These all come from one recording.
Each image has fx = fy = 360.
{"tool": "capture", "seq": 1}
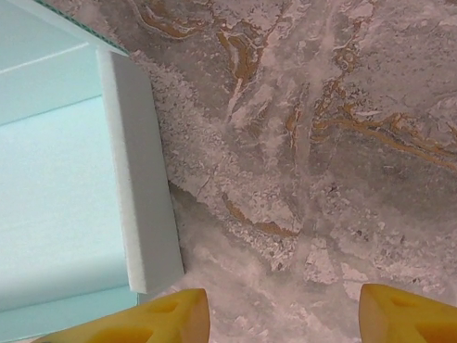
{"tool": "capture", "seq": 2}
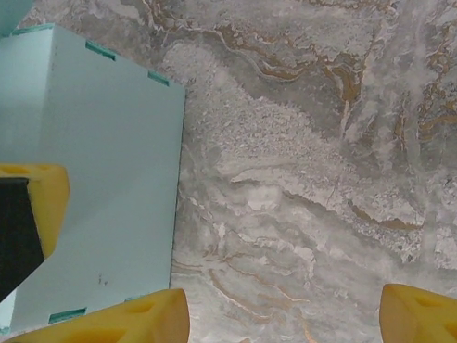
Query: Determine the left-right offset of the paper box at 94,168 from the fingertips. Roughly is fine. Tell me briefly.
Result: Around 0.10m to the left.
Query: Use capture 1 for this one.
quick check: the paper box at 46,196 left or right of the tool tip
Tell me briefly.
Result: My answer: left.
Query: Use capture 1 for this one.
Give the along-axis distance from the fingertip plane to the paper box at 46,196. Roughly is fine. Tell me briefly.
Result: Around 0.09m forward.
